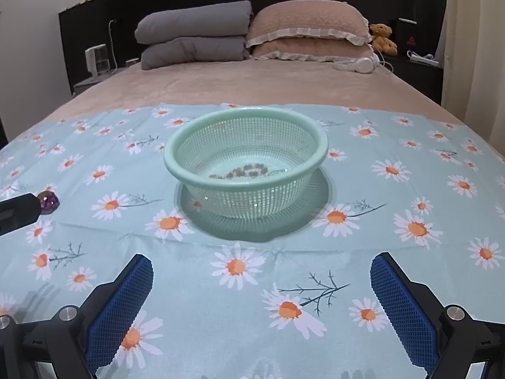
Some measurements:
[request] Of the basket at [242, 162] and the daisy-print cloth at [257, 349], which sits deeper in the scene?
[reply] the basket
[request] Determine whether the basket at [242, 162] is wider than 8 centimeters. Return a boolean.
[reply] true
